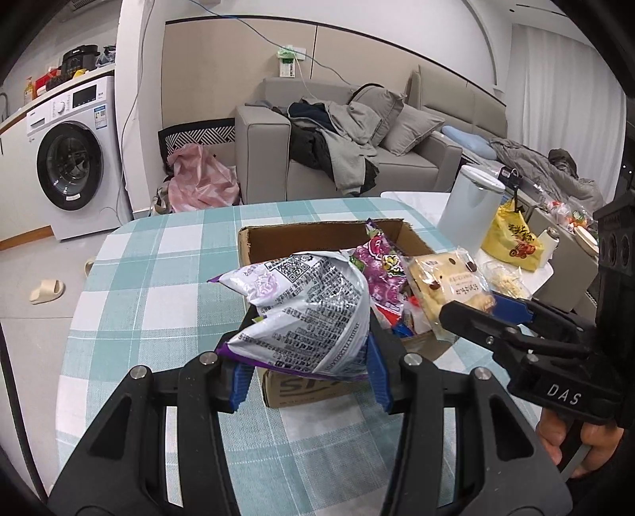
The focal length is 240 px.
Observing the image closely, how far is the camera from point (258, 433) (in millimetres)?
225

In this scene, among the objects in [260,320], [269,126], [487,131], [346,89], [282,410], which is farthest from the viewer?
[487,131]

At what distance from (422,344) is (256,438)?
0.718ft

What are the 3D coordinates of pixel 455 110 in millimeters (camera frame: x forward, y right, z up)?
(2294, 1805, 1735)

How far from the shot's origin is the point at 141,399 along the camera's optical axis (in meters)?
0.051

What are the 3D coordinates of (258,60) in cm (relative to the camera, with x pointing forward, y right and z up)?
(150.2, -42.1, 152.6)

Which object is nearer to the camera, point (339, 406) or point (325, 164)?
point (339, 406)

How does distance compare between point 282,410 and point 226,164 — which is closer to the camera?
point 282,410

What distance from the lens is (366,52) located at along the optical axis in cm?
168.4

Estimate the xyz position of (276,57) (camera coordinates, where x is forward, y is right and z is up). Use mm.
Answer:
(1537, -282, 1573)

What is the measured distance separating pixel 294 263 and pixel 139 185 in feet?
5.783

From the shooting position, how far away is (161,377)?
6.8 cm

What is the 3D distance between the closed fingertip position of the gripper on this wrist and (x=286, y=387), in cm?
11.8

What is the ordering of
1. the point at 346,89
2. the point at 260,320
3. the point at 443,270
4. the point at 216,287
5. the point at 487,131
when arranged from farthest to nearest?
the point at 487,131
the point at 346,89
the point at 216,287
the point at 443,270
the point at 260,320

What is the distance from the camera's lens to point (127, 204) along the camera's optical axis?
1.394m

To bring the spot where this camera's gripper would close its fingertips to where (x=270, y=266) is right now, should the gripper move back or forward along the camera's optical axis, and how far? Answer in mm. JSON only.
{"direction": "back", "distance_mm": 35}

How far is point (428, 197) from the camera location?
1.122m

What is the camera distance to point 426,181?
1.786m

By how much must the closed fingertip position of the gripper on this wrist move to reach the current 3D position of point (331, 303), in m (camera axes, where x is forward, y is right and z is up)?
(-0.041, 0.008, 0.015)

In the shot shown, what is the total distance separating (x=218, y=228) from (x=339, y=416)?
1.486ft

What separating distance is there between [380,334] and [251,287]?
56 millimetres

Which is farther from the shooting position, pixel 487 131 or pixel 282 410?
pixel 487 131

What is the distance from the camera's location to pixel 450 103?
221.4 centimetres

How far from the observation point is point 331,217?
62.6cm

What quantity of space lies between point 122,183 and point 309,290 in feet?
5.983

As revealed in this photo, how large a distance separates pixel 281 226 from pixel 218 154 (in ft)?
6.448

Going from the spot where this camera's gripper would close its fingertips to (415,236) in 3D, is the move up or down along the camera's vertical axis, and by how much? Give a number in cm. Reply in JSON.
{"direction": "up", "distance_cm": 5.5}
